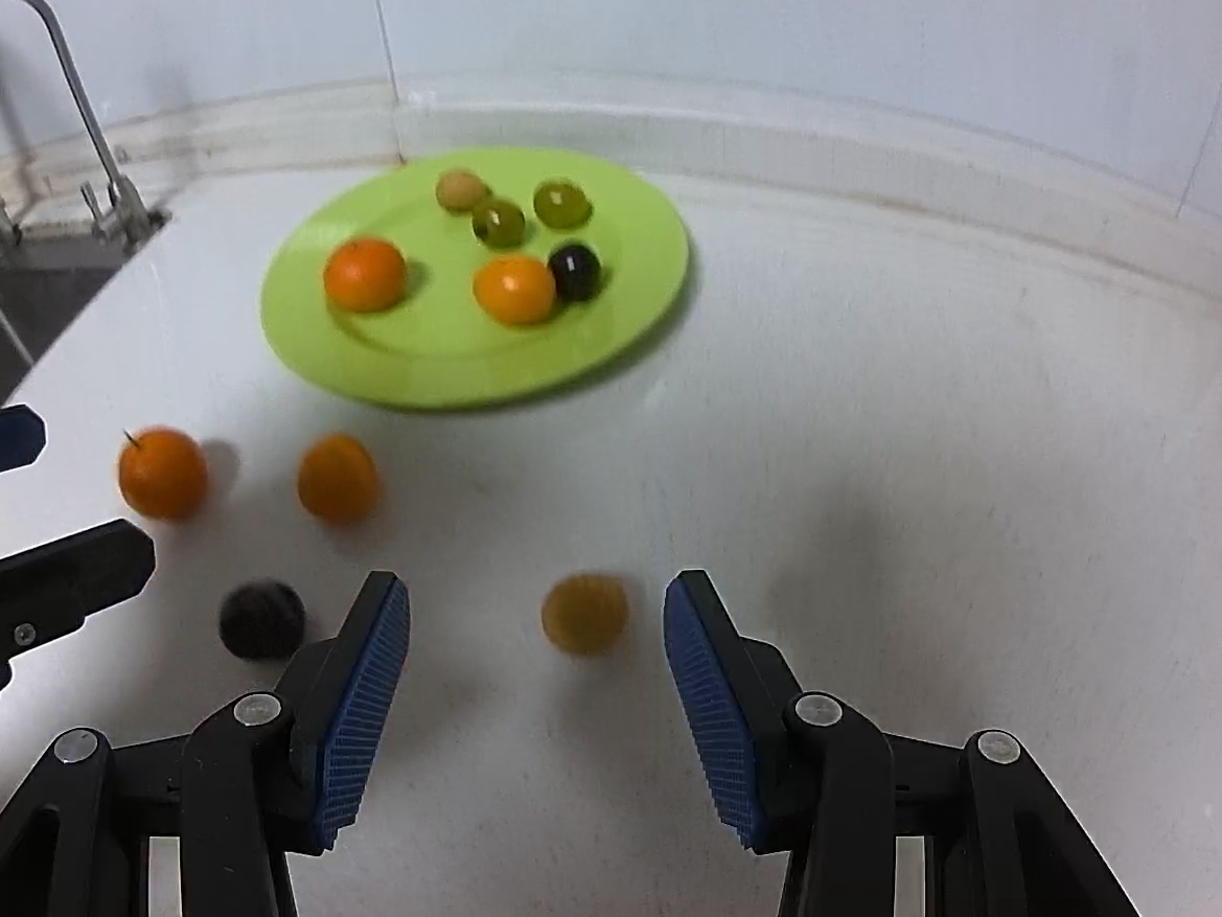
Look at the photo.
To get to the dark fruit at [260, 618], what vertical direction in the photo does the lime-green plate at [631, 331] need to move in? down
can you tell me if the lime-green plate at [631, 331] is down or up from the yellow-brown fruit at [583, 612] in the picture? up
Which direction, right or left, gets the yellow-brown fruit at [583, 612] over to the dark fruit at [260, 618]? left
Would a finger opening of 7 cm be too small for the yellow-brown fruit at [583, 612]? no
